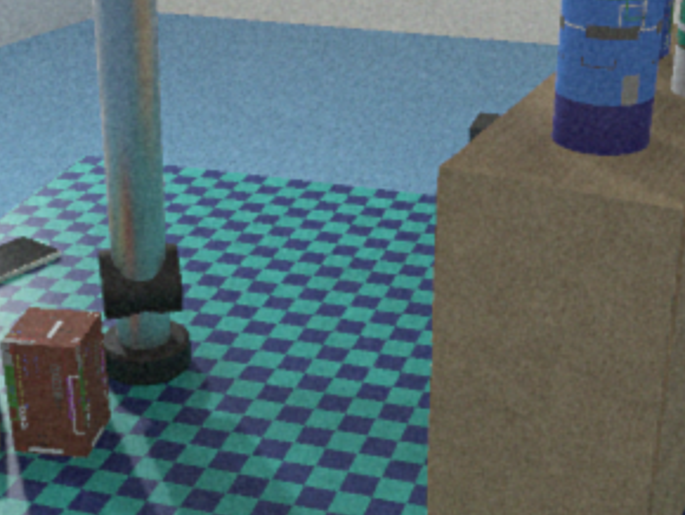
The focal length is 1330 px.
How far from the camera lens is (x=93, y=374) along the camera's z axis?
126.5 centimetres

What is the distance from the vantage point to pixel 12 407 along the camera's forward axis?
125.2cm

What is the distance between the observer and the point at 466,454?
1.08 m

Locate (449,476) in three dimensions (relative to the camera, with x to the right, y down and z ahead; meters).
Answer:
(0.089, 0.182, 1.100)

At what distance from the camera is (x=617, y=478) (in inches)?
40.35

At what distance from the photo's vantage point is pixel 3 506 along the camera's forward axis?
3.915ft

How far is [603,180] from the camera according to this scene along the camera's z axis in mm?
967

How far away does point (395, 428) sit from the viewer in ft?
4.30

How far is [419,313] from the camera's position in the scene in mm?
1532

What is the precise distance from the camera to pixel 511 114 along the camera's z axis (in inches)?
43.28
